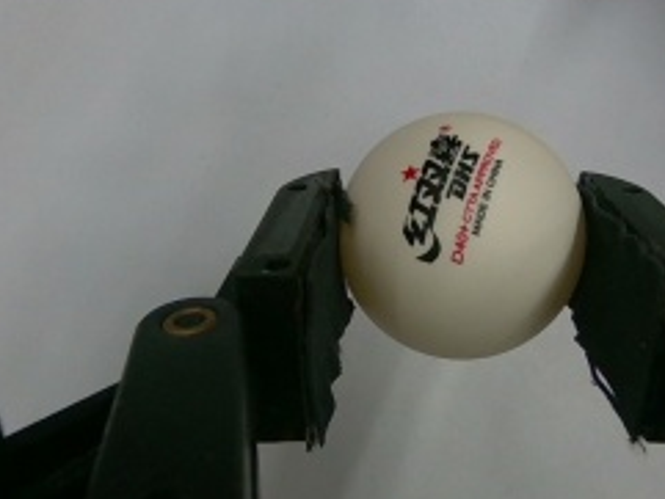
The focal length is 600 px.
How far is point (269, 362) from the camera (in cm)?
7.0
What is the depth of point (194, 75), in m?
0.196
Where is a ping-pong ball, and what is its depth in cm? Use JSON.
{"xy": [464, 224], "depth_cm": 7.5}
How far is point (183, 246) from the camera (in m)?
0.177
